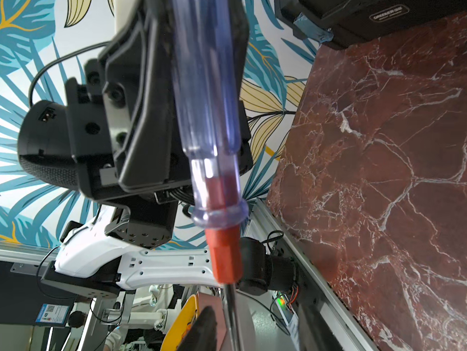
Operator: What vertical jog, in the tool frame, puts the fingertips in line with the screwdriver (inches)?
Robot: up 3.1
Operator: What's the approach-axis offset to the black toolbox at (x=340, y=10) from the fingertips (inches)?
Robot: 14.7
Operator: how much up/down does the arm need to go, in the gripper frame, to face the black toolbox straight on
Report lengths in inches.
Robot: up 5.7
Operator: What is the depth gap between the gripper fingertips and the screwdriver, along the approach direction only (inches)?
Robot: 0.7
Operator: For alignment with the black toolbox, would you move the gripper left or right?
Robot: right
